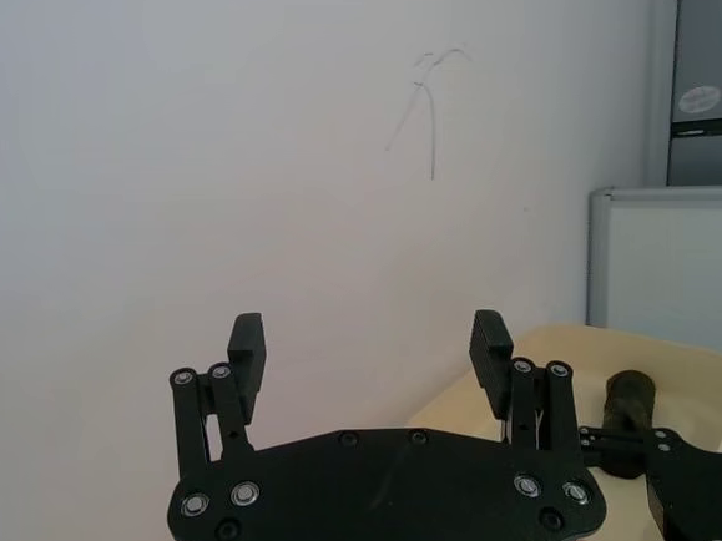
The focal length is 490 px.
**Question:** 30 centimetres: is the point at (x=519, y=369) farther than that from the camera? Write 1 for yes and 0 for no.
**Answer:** 0

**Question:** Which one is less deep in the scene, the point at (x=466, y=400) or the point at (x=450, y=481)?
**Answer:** The point at (x=450, y=481).

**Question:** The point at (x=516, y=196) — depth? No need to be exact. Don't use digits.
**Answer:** Seventy centimetres.

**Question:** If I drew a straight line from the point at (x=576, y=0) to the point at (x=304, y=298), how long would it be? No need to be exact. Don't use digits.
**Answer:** Sixty-three centimetres.

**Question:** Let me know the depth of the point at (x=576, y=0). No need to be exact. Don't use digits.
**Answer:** Seventy-four centimetres.

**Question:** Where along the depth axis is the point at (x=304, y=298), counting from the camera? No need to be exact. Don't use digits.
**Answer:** Forty-eight centimetres.

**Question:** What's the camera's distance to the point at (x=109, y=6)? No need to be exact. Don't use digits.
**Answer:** Thirty-four centimetres.

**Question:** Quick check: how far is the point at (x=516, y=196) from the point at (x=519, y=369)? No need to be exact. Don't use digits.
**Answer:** Fifty-nine centimetres.

